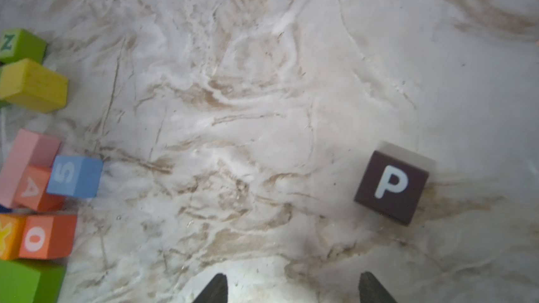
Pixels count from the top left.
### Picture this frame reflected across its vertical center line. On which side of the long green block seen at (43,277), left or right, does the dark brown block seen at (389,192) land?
Left

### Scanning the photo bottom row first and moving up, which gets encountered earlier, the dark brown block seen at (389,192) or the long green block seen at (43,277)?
The long green block

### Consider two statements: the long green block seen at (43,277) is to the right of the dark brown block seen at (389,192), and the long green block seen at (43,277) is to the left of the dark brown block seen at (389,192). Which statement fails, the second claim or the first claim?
The first claim

